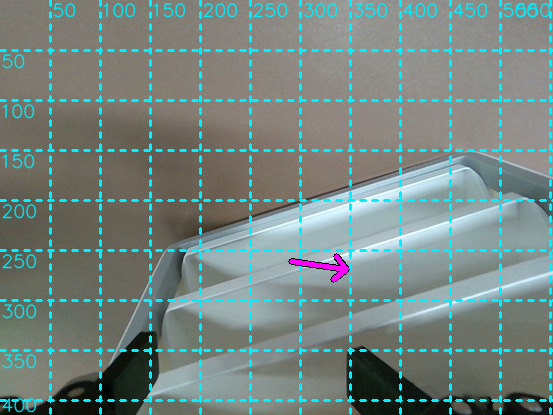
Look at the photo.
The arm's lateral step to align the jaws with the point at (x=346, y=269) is 5.4 cm right.
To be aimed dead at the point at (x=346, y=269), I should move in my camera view up.
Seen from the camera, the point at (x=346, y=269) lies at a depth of 21.9 cm.
